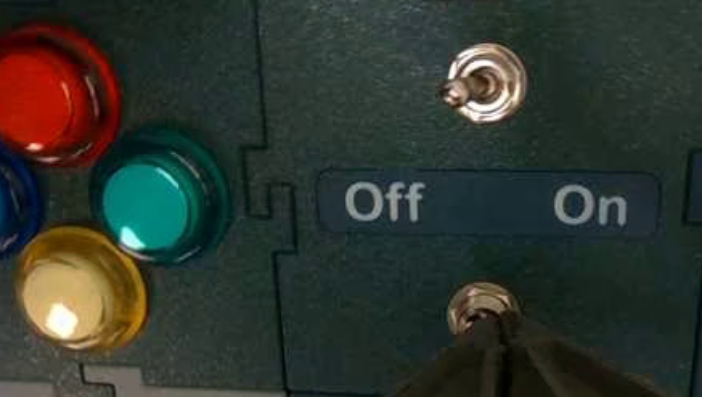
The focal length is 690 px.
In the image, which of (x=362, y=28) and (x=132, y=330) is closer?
(x=362, y=28)

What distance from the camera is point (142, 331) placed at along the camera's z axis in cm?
17.7

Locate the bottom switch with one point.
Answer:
[482,304]

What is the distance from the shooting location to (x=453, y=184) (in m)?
0.150

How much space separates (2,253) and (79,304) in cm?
2.4

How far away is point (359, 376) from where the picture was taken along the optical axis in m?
0.167

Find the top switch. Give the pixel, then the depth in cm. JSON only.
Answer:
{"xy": [482, 87], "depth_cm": 14.3}

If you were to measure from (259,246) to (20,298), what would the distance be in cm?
5.9

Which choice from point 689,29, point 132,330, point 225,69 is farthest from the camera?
point 132,330

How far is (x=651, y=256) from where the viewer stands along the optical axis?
143 mm

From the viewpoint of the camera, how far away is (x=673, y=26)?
131 millimetres

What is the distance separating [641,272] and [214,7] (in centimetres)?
11.0

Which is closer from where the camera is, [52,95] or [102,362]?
[52,95]

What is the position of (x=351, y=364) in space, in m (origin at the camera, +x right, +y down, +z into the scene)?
(0.001, 0.040, 0.167)

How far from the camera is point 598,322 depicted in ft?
0.490

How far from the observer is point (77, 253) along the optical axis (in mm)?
169

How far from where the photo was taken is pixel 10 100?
0.160 metres

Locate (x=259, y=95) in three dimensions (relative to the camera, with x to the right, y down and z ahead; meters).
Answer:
(-0.019, -0.022, 0.155)

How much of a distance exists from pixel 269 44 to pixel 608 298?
0.306 feet
